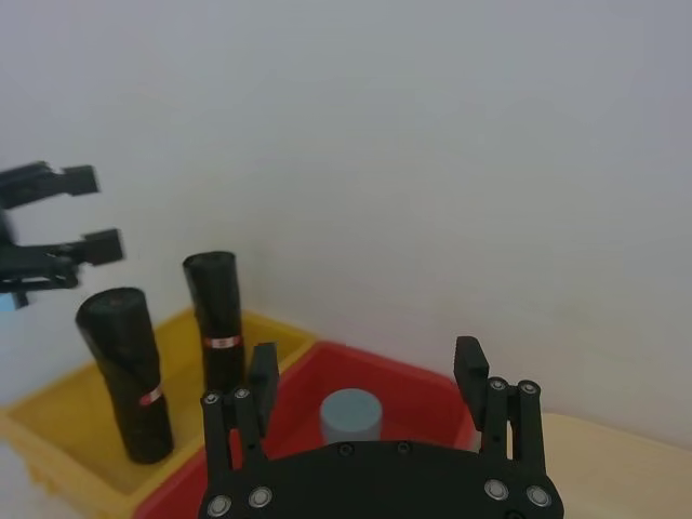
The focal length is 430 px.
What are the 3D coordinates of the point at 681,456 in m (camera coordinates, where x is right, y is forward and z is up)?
(0.244, 0.304, -0.142)

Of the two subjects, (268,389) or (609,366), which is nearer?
(268,389)

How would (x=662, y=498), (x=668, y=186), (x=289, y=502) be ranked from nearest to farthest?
(x=289, y=502) → (x=668, y=186) → (x=662, y=498)

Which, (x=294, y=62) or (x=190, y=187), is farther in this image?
(x=190, y=187)

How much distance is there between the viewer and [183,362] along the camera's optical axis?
489 mm

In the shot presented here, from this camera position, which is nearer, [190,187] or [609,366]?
[609,366]

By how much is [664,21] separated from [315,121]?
0.246m

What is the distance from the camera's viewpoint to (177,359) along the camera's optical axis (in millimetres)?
481

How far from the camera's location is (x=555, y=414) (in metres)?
0.338

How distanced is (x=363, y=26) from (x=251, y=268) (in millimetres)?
271

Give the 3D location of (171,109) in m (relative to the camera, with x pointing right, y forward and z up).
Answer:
(-0.181, 0.447, 0.159)

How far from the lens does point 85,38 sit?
0.471m

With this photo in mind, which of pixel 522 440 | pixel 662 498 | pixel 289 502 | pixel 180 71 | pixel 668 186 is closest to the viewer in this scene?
pixel 289 502

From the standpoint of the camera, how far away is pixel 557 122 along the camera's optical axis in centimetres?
28.9

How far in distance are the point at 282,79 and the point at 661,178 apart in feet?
0.966

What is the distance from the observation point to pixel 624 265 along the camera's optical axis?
0.301 metres

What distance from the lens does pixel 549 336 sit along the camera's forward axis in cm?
33.8

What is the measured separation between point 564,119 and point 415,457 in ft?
0.867

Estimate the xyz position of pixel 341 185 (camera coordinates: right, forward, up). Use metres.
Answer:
(-0.001, 0.382, 0.067)

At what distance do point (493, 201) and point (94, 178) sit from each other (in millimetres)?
282

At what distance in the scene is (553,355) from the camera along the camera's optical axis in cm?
34.2

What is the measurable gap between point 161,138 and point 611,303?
1.514ft

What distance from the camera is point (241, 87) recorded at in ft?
1.284
